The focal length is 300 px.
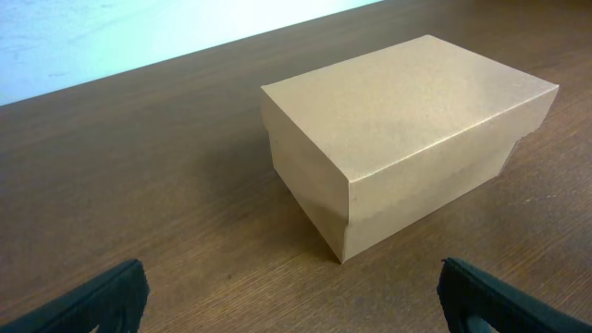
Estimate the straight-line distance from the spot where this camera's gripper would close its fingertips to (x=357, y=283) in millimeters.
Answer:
159

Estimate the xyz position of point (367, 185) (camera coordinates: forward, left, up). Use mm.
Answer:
(183, -43, -11)

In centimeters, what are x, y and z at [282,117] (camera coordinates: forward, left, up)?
(24.0, 1.1, 3.9)

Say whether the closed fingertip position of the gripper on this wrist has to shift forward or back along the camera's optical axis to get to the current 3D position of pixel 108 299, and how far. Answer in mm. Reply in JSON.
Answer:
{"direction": "back", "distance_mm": 19}

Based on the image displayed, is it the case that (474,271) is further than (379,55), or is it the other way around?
(379,55)

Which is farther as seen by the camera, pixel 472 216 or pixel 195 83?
pixel 195 83

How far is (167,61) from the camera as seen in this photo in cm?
55.4

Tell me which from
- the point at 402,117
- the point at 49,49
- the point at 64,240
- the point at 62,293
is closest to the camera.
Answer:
the point at 402,117

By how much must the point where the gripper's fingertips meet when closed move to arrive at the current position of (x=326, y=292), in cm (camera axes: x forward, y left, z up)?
(13.6, -2.4, -6.3)

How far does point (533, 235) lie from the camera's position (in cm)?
25.5

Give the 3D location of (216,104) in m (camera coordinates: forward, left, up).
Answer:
(0.435, 0.116, 0.090)

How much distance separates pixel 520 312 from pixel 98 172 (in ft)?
1.30

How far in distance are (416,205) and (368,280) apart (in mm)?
72

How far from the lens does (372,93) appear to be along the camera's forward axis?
241 mm

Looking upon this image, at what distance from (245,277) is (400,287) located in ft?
0.40

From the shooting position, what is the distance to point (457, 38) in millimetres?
551

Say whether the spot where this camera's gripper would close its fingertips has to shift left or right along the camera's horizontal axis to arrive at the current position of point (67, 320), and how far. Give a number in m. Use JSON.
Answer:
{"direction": "left", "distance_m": 0.048}

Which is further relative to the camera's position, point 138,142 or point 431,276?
point 138,142

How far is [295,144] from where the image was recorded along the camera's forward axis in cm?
23.7

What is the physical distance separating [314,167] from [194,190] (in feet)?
0.52

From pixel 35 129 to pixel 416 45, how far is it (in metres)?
0.51

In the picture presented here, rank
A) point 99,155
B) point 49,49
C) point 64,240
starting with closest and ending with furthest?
point 64,240, point 99,155, point 49,49

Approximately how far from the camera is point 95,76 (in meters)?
0.52

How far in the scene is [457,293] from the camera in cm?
8.6

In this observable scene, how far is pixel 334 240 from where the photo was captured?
0.24 m

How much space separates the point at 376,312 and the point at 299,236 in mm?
88

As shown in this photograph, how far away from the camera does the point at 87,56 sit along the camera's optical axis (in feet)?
1.64
